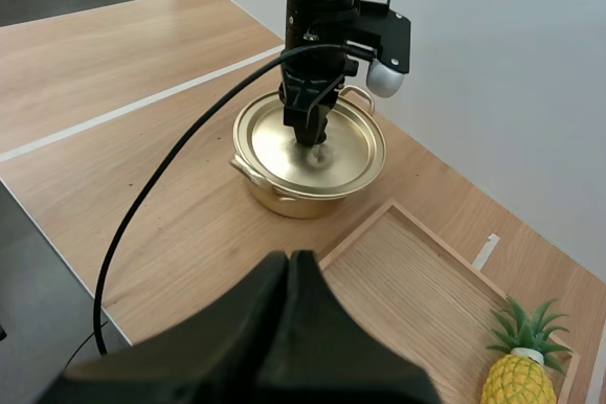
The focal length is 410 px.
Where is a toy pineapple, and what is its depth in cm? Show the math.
Position in the image: (518, 380)
Opposite edges: (489, 347), (552, 356)
Size in pixels = √((552 - 489)² + (356 - 347)²) = 64 px
Real size ≈ 5.9 cm
Distance from the camera = focal length · real size / size in pixels = 410 · 5.9 / 64 = 37.8 cm
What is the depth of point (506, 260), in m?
0.513
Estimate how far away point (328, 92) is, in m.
0.383
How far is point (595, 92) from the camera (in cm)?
44.0
